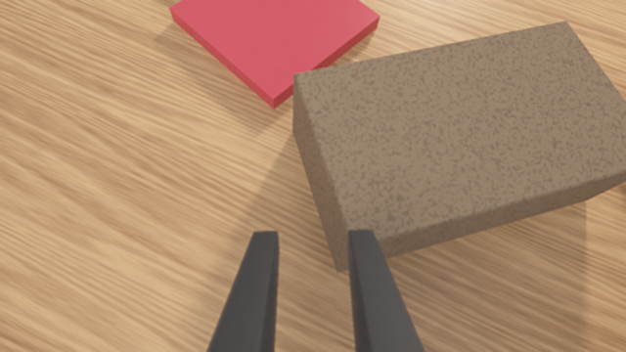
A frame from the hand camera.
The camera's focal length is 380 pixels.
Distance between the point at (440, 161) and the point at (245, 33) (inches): 5.4 inches
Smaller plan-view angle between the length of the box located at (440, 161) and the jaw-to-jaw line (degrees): 16°
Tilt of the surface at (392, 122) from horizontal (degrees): 0°
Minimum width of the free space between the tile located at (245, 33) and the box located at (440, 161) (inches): 0.7 inches
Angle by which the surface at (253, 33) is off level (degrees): 0°
